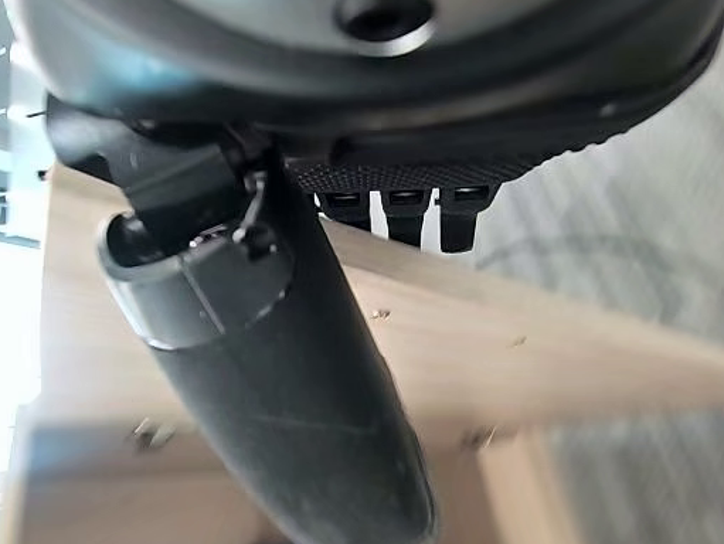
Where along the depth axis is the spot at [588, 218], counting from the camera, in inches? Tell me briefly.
The spot at [588, 218] appears at a camera distance of 31.5 in.

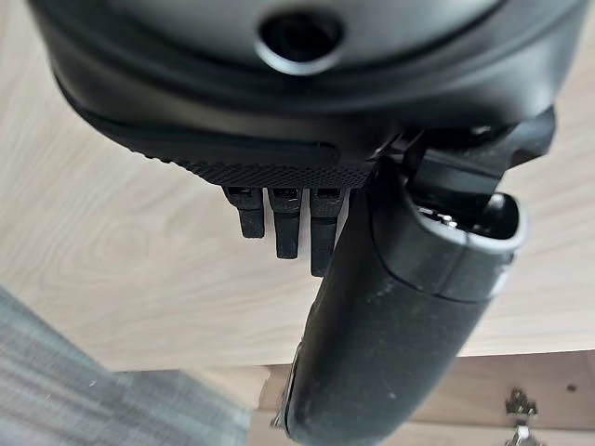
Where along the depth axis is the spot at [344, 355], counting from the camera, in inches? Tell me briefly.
The spot at [344, 355] appears at a camera distance of 2.4 in.

